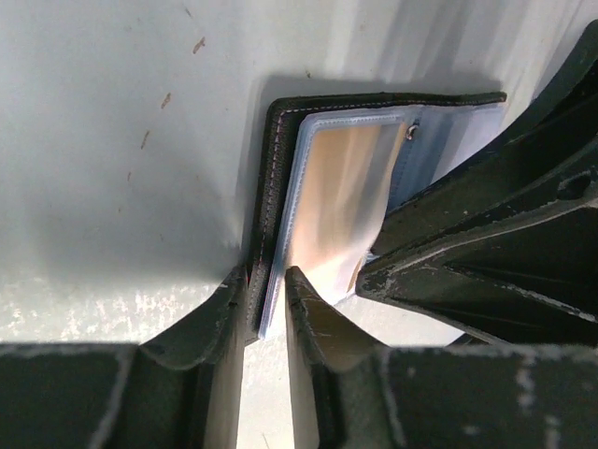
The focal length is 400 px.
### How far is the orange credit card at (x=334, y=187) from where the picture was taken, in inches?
5.9 in

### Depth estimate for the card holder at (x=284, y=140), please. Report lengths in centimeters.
12.6 cm

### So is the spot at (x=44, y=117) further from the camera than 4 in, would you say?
no

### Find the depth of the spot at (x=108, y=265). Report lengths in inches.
4.3 in

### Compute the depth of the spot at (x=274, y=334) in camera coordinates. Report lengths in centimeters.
18.5 cm

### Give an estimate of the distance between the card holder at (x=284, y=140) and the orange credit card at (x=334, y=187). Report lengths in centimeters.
3.2 cm

